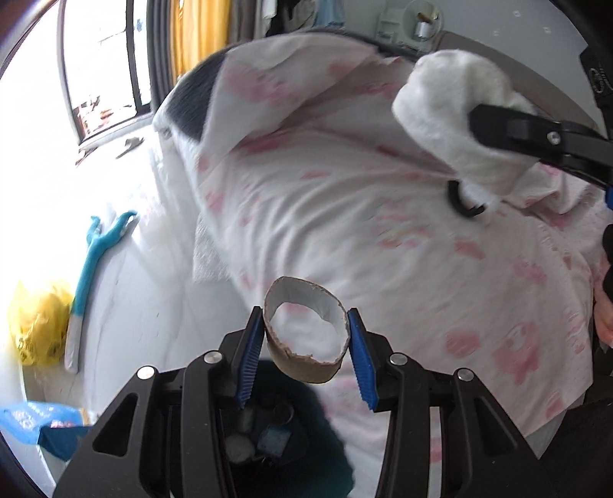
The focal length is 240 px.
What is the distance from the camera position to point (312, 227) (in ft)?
0.634

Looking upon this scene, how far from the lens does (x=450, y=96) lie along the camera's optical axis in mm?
67

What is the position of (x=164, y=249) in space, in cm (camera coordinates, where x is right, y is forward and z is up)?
(-46.3, 68.0, 1.3)

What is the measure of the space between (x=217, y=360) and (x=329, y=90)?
0.992 ft

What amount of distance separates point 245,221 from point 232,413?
43.1cm

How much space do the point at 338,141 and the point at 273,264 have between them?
0.175 m

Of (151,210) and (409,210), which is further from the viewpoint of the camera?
(151,210)

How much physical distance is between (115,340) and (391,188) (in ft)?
2.435

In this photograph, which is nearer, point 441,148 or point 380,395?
point 380,395

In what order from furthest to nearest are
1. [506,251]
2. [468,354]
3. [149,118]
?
1. [149,118]
2. [506,251]
3. [468,354]

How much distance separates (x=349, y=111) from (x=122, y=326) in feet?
2.428

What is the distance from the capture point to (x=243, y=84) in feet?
0.633

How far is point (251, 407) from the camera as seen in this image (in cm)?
42.7

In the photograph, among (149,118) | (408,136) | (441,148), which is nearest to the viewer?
(441,148)

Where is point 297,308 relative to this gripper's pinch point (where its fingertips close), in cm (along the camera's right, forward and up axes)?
(-0.6, 7.2, -1.2)

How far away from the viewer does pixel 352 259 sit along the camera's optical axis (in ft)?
0.562

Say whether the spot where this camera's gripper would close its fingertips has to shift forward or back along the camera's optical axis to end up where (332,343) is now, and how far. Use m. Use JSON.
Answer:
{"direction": "forward", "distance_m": 0.043}

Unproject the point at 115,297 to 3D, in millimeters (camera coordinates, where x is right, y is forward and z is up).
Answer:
(-588, 551, -135)

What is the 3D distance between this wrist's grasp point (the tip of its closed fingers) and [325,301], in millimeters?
15

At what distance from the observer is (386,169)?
0.760 ft

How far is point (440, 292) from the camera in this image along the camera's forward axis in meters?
0.144

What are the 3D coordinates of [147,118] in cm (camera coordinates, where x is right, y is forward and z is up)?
(-124.7, 132.4, 107.7)

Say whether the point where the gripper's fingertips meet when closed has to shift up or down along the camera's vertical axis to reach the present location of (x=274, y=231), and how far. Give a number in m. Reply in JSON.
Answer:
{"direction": "up", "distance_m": 0.055}

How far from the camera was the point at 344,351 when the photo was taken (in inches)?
3.93

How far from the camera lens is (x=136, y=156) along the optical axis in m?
1.050

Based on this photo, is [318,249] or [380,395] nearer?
[380,395]

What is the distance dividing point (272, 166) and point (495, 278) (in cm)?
24.3
